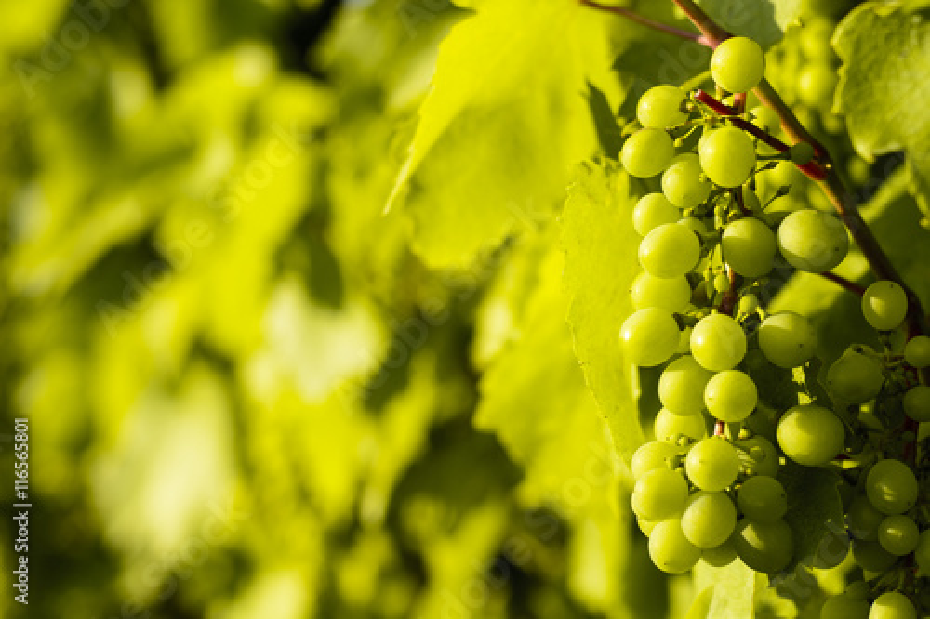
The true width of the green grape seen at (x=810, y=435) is 14 mm.
